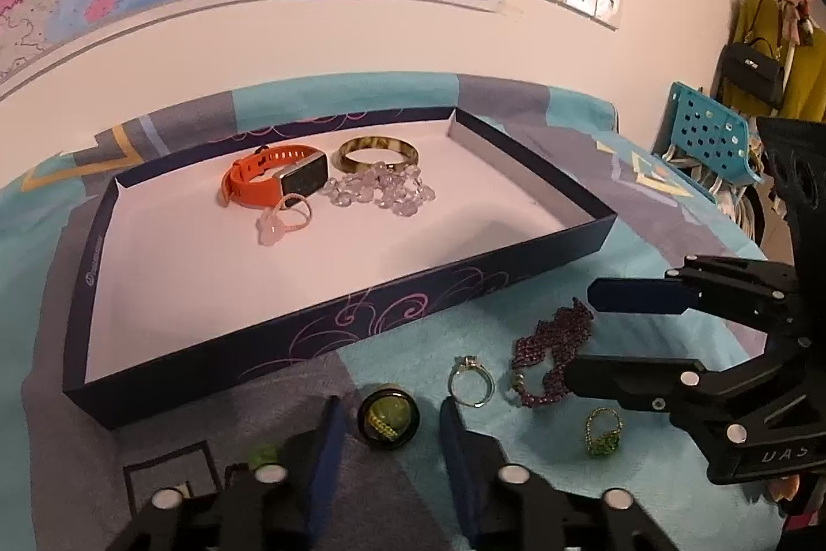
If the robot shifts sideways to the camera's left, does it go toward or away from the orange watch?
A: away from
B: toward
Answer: B: toward
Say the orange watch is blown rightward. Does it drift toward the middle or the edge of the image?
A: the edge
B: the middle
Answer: B: the middle
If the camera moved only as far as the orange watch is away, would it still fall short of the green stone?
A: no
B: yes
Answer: A: no
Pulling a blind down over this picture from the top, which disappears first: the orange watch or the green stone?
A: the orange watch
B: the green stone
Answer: A: the orange watch
